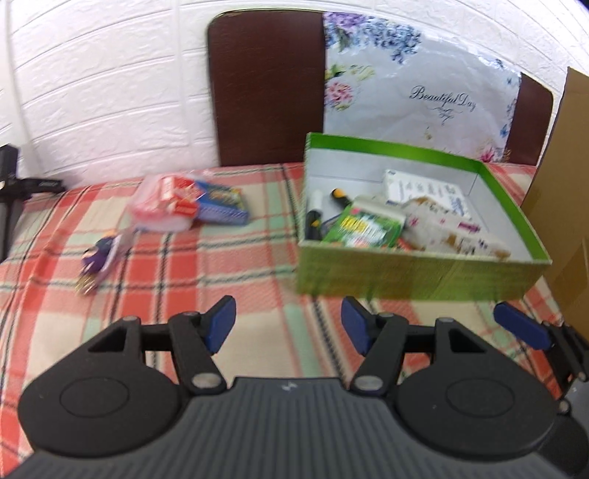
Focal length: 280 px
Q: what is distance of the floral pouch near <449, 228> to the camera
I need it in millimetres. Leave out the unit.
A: 226
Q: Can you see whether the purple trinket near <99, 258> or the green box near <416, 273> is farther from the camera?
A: purple trinket
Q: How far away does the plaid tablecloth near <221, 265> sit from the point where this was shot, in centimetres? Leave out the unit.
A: 26.9
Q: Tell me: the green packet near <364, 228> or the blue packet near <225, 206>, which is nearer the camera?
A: green packet
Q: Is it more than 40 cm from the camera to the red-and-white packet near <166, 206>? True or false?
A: false
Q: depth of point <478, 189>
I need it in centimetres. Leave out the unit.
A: 33.5
